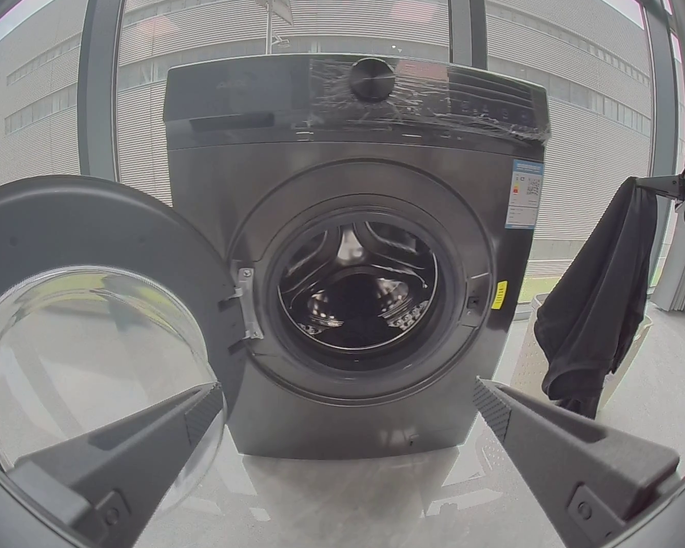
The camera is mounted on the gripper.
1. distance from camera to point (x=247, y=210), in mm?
approximately 360 millimeters
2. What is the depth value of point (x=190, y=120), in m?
approximately 0.298 meters
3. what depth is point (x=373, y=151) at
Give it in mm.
approximately 332 millimeters
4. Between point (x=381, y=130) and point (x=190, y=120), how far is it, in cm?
approximately 26.3 centimeters
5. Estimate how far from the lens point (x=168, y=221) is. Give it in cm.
approximately 26.6 centimeters
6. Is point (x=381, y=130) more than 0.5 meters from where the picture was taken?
no
